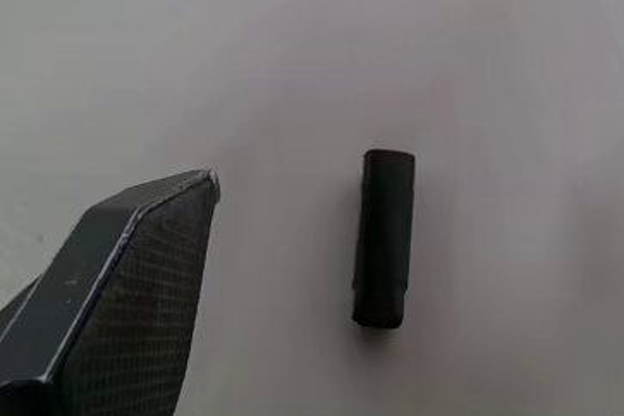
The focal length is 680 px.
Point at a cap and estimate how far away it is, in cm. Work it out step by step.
Location: (384, 238)
Edges: (377, 327), (391, 150)
Apparent span = sqrt((391 - 377)^2 + (327 - 150)^2) = 178 px
Physical span ≈ 3.4 cm
Depth = focal length * physical span / apparent span = 680 * 3.4 / 178 = 13.0 cm
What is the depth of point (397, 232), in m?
0.126
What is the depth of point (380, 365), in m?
0.117
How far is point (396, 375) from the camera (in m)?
0.117
